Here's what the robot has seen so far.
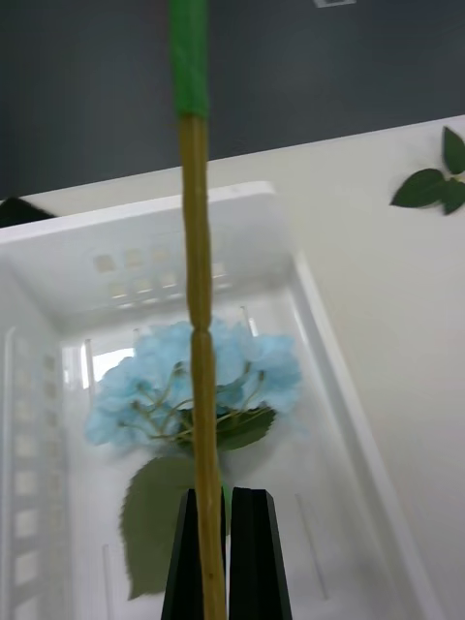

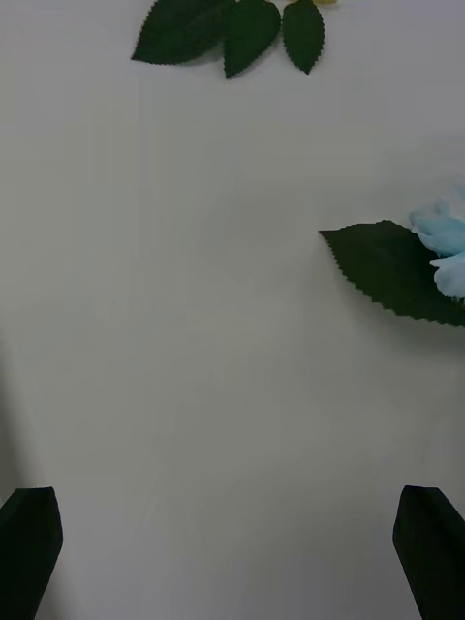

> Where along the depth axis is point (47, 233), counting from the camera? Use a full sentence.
The depth of point (47, 233) is 24.5 centimeters.
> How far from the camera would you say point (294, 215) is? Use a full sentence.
Relative to the camera, point (294, 215) sits at a depth of 25.1 centimeters.
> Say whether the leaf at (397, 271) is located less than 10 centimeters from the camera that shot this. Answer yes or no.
no
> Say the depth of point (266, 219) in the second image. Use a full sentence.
Relative to the camera, point (266, 219) in the second image sits at a depth of 25.0 centimeters.
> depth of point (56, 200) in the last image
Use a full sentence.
The camera sees point (56, 200) in the last image at a depth of 24.7 centimeters.
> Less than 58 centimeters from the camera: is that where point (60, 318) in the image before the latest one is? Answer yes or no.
yes
